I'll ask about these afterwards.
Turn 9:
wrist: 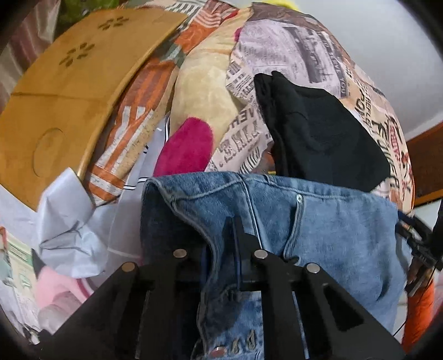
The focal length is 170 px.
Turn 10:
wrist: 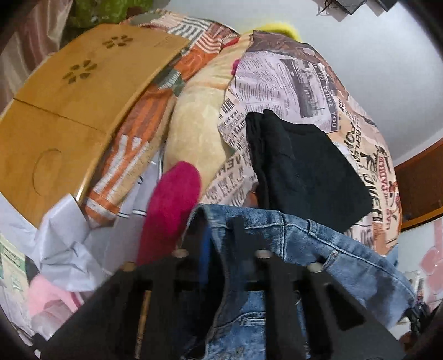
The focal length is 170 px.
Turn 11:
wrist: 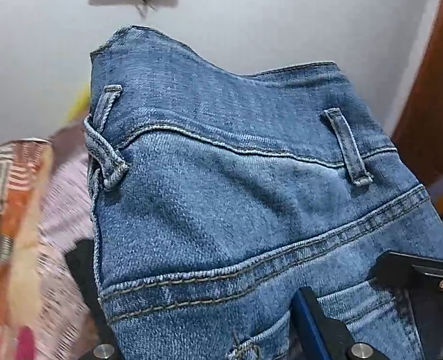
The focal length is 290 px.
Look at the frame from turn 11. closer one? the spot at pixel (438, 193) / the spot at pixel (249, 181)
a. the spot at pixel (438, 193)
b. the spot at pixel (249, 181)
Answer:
b
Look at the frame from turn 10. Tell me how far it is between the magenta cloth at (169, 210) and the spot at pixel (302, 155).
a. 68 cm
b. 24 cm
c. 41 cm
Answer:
b
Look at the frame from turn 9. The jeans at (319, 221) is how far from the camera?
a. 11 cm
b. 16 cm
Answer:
b
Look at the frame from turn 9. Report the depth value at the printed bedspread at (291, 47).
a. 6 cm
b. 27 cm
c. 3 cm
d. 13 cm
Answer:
b
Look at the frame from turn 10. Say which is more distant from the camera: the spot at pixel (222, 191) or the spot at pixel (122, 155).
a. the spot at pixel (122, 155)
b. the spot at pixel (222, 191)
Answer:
a
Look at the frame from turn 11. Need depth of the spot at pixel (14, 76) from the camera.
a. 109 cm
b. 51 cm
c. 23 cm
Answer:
a
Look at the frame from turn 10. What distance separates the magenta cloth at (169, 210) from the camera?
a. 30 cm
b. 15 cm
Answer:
b
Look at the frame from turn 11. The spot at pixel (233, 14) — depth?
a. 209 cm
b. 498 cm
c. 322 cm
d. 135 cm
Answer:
d
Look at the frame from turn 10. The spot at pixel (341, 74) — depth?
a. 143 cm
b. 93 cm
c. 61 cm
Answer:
b
